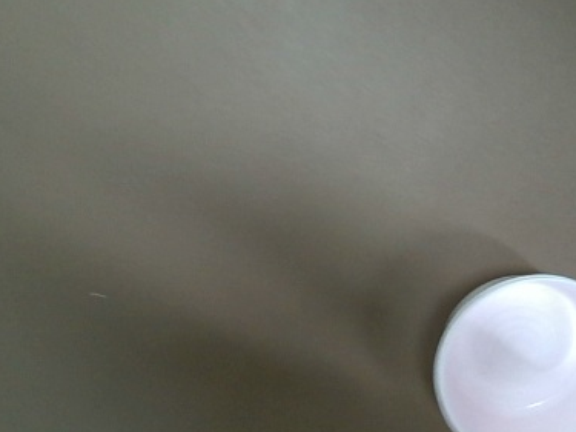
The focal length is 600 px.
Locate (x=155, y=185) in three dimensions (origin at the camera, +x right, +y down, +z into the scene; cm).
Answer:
(-7.8, -1.8, 36.8)

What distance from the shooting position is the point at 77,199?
37.3 centimetres

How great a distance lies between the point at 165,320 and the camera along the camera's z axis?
1.239 feet

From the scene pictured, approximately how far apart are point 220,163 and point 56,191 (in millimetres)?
101

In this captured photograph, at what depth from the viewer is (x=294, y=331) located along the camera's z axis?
38.0cm

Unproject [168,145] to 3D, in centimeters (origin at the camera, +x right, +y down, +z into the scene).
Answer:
(-7.0, -4.2, 36.5)

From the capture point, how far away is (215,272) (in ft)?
1.228

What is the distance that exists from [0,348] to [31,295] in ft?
0.134

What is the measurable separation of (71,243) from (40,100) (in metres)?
0.086

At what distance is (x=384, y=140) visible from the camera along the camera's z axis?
14.17 inches

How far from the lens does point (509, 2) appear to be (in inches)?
13.29

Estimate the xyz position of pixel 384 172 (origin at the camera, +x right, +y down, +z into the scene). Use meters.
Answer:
(0.060, -0.026, 0.364)

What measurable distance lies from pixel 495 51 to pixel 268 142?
14.4cm

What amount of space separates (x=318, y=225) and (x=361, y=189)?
35mm

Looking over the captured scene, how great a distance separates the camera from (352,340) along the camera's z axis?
37.7 centimetres

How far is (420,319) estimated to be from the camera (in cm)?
37.2

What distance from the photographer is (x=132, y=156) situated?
14.44 inches

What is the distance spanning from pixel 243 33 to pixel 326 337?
192 mm
